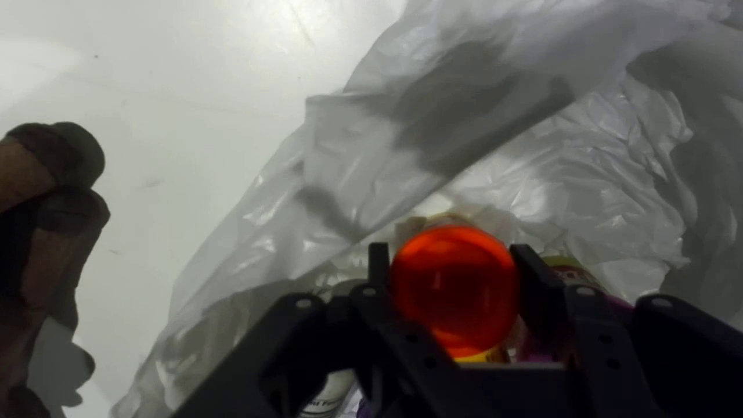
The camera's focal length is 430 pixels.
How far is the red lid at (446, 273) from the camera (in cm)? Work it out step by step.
Physical size ≈ 4.9 cm
Endpoints: (409, 241), (510, 328)
Size in the image = √((510 − 409)² + (328 − 241)²) = 133 px
Depth = focal length × physical size / size in the image = 430 × 4.9 / 133 = 15.8 cm
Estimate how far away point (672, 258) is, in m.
0.194
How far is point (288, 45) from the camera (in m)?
0.189
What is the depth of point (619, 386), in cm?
8.0
